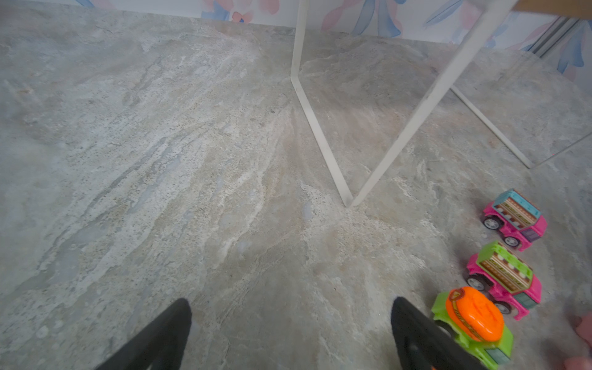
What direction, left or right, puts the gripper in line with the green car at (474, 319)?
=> right
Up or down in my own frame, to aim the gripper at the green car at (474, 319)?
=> down
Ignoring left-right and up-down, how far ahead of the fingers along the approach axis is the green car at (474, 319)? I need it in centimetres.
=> 2.3 cm
